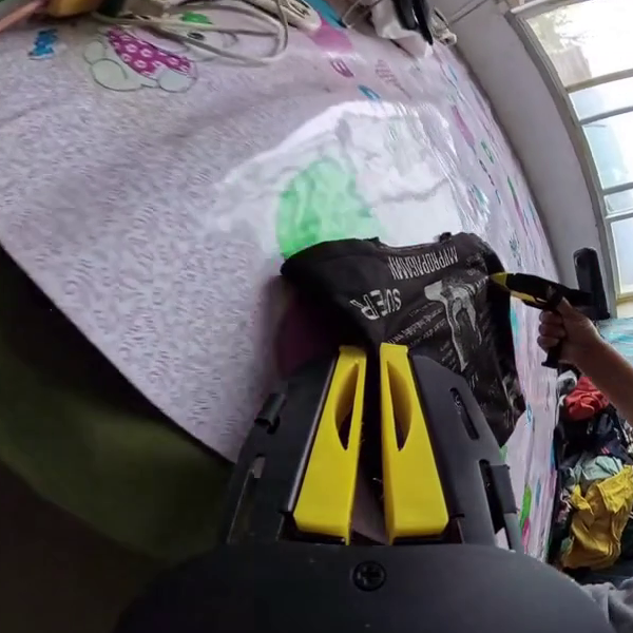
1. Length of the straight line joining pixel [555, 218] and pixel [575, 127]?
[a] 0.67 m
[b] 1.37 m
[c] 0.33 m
[a] 0.67 m
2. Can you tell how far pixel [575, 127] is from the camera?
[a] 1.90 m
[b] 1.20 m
[b] 1.20 m
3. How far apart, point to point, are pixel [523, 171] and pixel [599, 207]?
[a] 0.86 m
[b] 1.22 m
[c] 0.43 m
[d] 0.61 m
[d] 0.61 m
